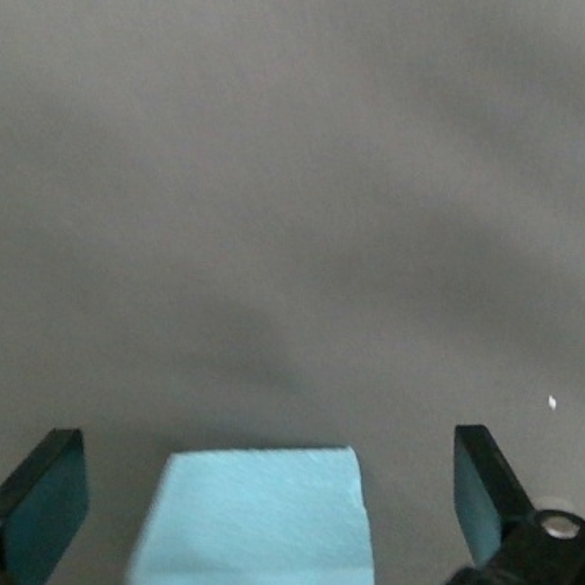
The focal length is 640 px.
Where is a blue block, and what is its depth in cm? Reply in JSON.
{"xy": [250, 531], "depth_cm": 16.9}
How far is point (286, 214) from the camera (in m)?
0.20
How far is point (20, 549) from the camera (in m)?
0.12
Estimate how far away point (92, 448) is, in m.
0.21
